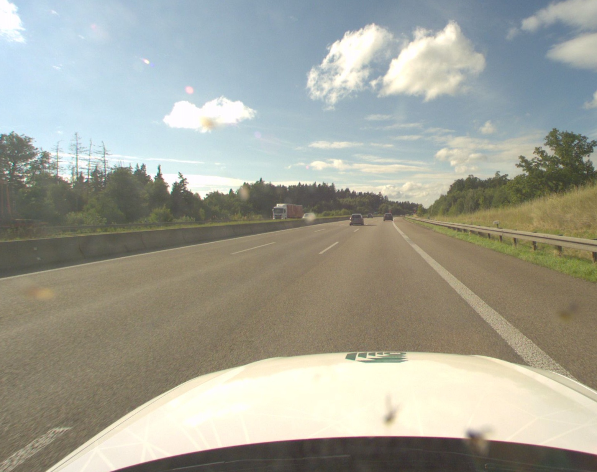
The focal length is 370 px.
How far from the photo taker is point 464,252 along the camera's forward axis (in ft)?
42.2

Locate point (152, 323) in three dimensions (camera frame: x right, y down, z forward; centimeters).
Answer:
(-194, 118, 575)

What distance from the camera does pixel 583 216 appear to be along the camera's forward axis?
553 inches

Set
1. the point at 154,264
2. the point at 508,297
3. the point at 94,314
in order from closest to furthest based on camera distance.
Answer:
1. the point at 508,297
2. the point at 94,314
3. the point at 154,264

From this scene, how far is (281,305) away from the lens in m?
6.43

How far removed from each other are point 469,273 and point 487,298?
8.73 ft

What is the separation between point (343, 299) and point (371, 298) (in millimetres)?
499

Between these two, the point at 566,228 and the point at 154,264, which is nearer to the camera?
the point at 154,264

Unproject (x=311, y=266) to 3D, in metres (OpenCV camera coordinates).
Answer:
(0.44, 0.86, 10.91)

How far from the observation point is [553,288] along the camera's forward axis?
653 centimetres

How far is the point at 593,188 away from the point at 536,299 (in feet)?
53.3

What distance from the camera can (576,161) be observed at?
52.3 m

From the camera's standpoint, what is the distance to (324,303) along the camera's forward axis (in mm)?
6409

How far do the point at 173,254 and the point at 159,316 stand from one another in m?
9.85

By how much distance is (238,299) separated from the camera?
279 inches

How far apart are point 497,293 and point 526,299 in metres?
0.58

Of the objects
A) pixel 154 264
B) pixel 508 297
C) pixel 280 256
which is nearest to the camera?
pixel 508 297

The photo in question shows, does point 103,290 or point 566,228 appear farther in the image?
point 566,228

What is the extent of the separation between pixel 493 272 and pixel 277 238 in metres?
17.0

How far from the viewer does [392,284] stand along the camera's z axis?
25.2 ft

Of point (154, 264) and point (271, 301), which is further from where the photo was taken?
point (154, 264)

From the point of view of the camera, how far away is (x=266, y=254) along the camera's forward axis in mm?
14864

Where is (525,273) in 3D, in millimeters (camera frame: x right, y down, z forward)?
(5483, 926, 8210)
